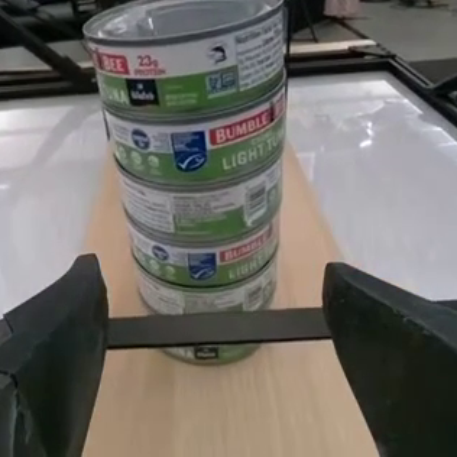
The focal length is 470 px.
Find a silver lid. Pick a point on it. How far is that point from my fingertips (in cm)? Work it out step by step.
Where the fingertips would meet: pixel (221, 278), depth ≈ 10.9 cm
Silver lid: pixel (168, 18), depth ≈ 21.3 cm
Ahead = object depth - fingertip depth = 21.3 - 10.9 = 10.4 cm
Right of the fingertips ≈ -1.4 cm
Down from the fingertips ≈ -10.1 cm
Distance = √(ahead² + right² + down²) = √(10.4² + (-1.4)² + (-10.1)²) = 14.6 cm
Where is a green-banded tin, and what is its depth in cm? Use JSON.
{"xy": [188, 152], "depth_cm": 19.5}
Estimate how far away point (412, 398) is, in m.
0.074
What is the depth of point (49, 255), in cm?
44.2
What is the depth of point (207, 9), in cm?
21.8
